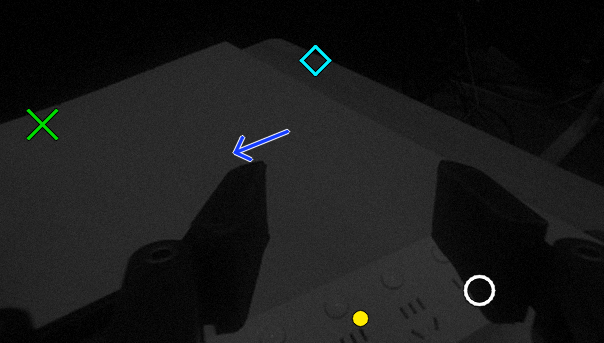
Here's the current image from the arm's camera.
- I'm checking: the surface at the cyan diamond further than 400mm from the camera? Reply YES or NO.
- YES
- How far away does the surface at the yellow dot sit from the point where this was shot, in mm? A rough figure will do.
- 210mm
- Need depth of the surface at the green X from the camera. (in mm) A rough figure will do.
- 402mm
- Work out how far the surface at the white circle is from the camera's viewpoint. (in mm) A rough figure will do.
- 78mm
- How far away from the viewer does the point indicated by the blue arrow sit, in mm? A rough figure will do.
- 365mm
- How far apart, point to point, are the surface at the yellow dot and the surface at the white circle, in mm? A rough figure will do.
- 145mm
